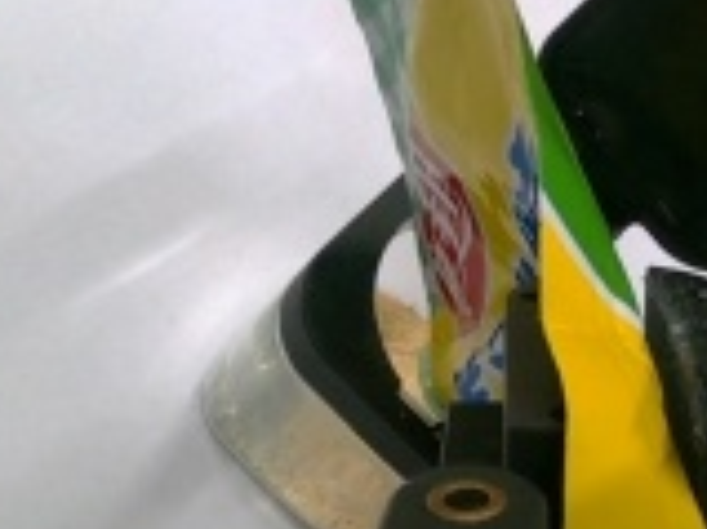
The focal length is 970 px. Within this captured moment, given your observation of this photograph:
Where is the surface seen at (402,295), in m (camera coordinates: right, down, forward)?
(0.012, 0.007, 0.217)

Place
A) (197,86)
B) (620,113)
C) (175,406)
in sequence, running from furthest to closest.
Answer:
(197,86) → (175,406) → (620,113)

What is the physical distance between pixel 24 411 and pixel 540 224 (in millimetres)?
165

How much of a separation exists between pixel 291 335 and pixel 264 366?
3.9cm

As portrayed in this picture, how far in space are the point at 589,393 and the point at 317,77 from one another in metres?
0.243

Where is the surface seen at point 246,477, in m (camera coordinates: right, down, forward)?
(-0.028, 0.058, 0.266)

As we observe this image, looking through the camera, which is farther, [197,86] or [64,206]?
[197,86]

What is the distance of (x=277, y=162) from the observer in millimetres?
307

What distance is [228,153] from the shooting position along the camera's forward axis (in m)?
0.301

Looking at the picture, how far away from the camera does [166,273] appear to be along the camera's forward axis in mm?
280

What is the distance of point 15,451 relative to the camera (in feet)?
0.812

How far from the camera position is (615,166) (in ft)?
0.767

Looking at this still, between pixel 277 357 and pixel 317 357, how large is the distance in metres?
0.022

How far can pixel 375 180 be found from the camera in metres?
0.319

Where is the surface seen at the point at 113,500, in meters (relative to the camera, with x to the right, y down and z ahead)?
(-0.059, 0.059, 0.251)

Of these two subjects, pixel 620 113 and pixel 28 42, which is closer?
pixel 620 113

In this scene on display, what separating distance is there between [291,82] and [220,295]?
7.8 centimetres

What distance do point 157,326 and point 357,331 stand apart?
88mm

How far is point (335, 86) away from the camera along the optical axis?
0.326 metres

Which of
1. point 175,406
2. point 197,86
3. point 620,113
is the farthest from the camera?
point 197,86

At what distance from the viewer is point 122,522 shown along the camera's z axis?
0.819ft

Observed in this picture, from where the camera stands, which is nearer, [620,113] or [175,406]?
[620,113]

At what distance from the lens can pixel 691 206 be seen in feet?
0.742
